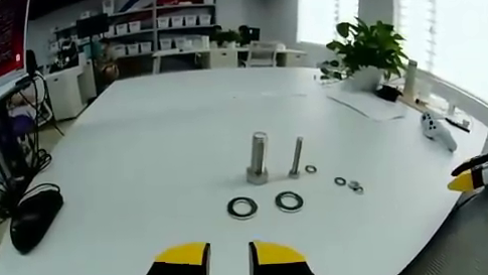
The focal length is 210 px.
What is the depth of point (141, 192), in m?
0.27
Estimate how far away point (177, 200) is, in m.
0.26
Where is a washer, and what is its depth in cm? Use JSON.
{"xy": [234, 200], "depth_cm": 26.0}
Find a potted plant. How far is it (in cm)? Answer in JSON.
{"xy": [368, 49], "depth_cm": 73.1}
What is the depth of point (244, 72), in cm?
103.3
